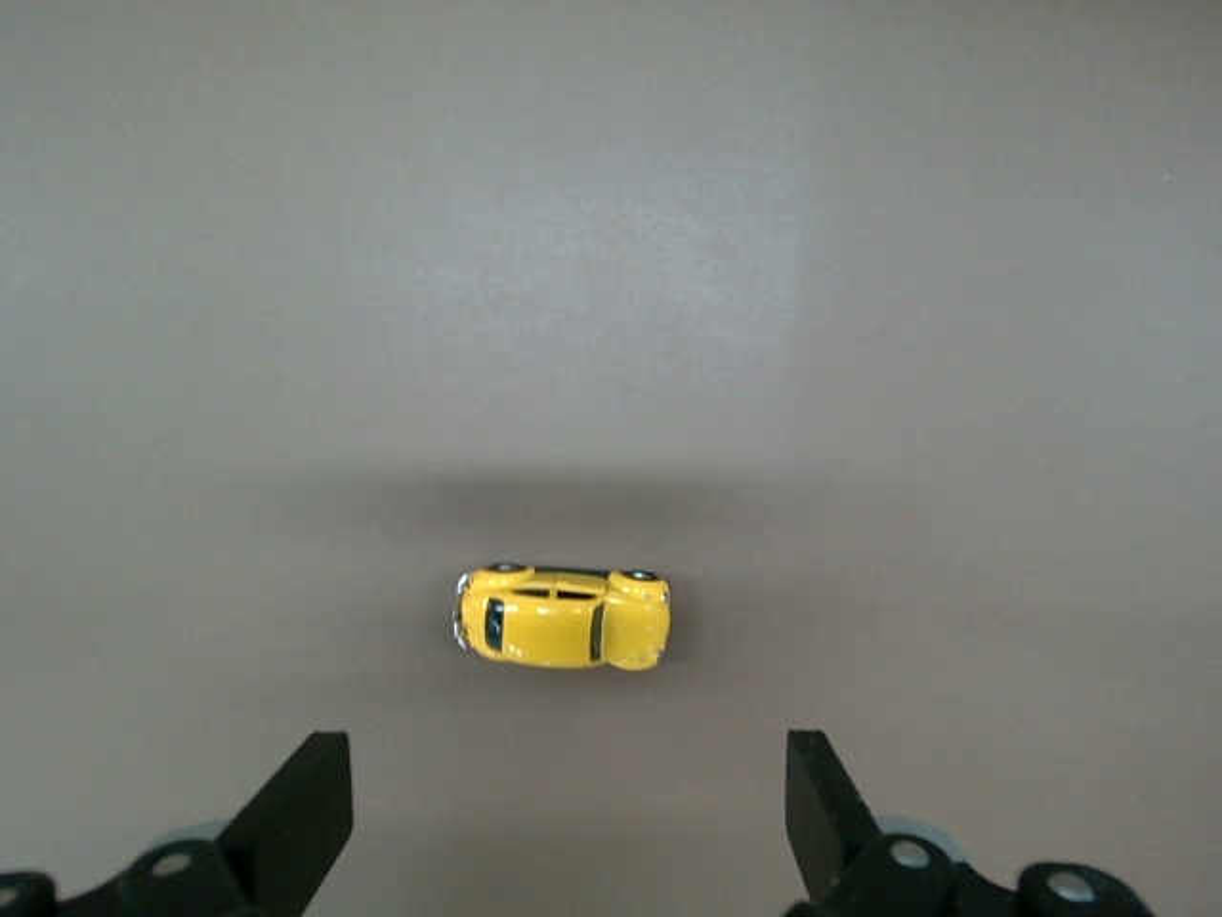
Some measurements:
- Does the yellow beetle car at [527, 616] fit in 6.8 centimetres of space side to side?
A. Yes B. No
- A.
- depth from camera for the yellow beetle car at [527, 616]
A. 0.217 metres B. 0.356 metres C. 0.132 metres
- B.
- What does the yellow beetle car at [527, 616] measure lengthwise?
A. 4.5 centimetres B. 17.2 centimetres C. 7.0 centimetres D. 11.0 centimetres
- D.
